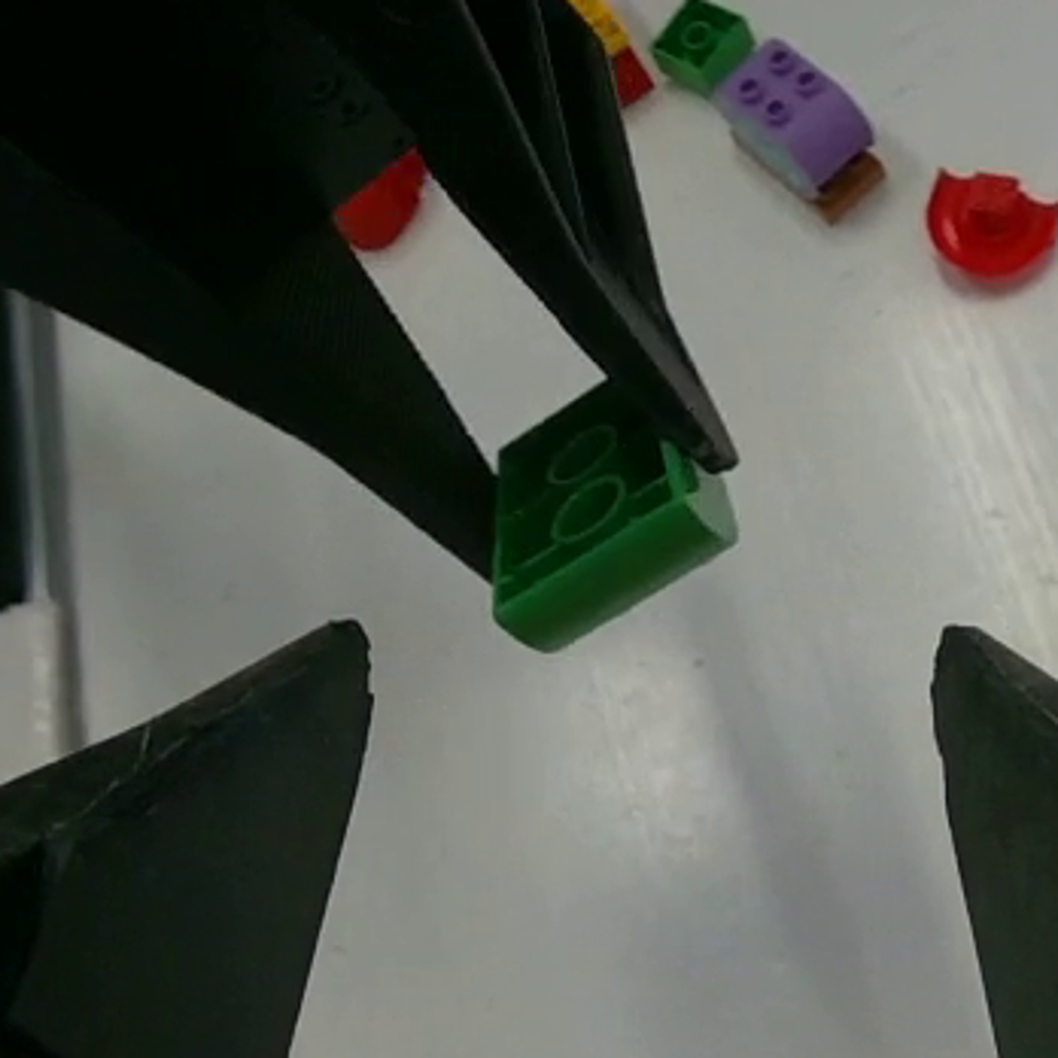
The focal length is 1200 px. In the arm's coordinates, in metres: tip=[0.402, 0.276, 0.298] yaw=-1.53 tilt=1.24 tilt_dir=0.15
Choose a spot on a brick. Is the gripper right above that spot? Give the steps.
Brick: at (612, 518)
Spot straight below the gripper: (949, 825)
Offset right in the image ≈ -0.008 m
Offset up in the image ≈ 0.020 m
Image right, in the arm's axes = (cos(yaw), sin(yaw)) = (cos(-1.53), sin(-1.53)) = (0.041, -0.999)
Image up, in the arm's axes = (-sin(yaw), cos(yaw)) = (0.999, 0.041)
Move = offset right × image right + offset up × image up = -0.008 × (0.041, -0.999) + 0.020 × (0.999, 0.041) = (0.020, 0.009) m
New position = tip + move = (0.402, 0.276) + (0.020, 0.009) = (0.422, 0.285) m
Length of the move = √(0.020² + 0.009²) = 0.022 m
Lined up (within 0.02 m)? 0.022 ≥ 0.02, so no
